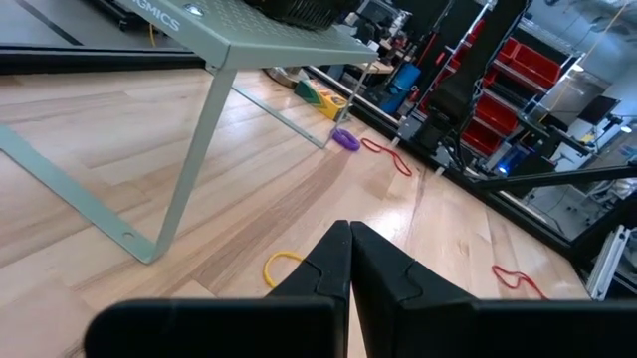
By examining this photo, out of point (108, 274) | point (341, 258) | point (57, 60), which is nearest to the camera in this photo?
point (341, 258)

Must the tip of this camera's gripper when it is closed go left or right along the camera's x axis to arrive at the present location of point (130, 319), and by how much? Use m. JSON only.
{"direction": "left", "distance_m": 0.031}

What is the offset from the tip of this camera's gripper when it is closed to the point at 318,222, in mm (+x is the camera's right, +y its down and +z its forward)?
(-12, 22, 220)

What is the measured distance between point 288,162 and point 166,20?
262 millimetres

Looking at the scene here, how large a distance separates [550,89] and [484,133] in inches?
31.54

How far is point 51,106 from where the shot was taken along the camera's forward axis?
27.3 centimetres

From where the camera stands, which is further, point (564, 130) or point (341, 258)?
point (564, 130)

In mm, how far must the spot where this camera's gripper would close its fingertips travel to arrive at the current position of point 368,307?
33

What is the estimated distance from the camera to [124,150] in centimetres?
27.5

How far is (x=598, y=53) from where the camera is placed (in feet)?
11.75

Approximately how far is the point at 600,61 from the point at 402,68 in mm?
2239

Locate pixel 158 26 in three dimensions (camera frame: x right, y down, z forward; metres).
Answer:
(-0.071, -0.068, 0.140)

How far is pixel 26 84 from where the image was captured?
0.28 m

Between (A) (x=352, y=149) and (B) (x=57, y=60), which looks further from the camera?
(A) (x=352, y=149)

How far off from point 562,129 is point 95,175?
166.83 inches

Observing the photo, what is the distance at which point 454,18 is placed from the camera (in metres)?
3.72

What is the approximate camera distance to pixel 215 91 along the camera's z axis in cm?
14.7

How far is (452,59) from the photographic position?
3739mm

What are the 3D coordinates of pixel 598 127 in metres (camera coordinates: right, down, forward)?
(2.821, -0.550, 3.239)

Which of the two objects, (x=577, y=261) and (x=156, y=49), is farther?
(x=577, y=261)

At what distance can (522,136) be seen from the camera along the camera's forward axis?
3.51 m

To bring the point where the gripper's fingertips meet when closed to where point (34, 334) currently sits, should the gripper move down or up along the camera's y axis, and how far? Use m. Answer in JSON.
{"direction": "down", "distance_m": 0.053}

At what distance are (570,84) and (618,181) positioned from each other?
3975 mm

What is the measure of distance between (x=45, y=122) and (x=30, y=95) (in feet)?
0.13

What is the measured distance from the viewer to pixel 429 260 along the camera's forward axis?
1.229 ft

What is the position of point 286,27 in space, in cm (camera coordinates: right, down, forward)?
(-2.5, -11.0, 22.9)

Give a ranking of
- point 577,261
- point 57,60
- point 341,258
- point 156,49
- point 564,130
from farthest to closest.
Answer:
1. point 564,130
2. point 577,261
3. point 156,49
4. point 57,60
5. point 341,258
